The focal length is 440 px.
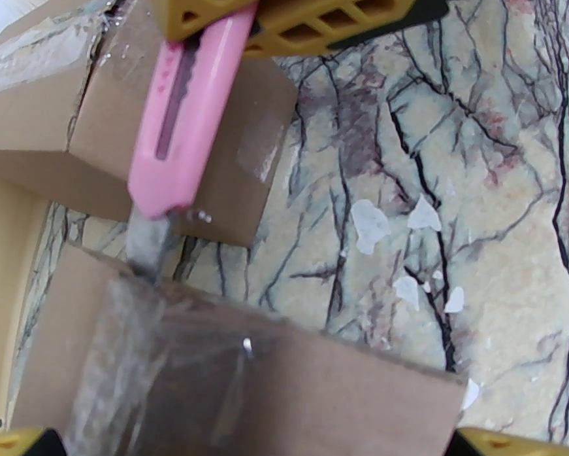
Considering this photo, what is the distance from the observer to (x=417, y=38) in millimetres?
303

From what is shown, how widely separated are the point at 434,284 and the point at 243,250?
136 mm

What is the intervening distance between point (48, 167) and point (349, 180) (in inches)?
7.46

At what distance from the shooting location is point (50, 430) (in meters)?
0.082

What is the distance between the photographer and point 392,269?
257 mm

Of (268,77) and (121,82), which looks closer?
(121,82)

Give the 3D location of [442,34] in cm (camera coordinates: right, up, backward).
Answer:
(12.4, 14.9, -29.5)

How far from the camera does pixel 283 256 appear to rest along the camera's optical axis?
29.5 cm

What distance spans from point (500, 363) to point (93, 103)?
9.66 inches

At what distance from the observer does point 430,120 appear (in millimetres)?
277

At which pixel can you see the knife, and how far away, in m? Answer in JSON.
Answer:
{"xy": [186, 105], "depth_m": 0.105}

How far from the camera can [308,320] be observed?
27.1 centimetres

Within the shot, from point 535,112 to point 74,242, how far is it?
0.423 m

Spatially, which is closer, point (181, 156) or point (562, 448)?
point (562, 448)

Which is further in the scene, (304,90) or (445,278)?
(304,90)

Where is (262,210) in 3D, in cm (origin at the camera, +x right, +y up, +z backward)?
(-1.5, 1.2, -31.2)

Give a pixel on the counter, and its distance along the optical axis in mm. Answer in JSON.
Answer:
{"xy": [526, 197], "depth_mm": 232}

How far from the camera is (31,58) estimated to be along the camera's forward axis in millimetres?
207

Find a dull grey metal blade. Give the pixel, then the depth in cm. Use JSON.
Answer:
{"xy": [146, 245], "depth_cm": 11.9}

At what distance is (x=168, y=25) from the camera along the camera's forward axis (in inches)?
3.86
